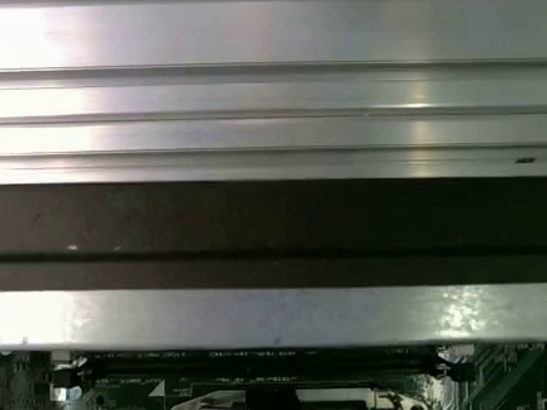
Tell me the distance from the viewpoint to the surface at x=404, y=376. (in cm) 20.2cm
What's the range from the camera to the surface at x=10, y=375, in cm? 19.4cm
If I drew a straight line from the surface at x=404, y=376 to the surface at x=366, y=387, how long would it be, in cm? 1.6cm
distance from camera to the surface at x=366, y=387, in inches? 7.9in
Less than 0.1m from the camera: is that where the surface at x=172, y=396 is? no
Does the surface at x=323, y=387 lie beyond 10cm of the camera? yes
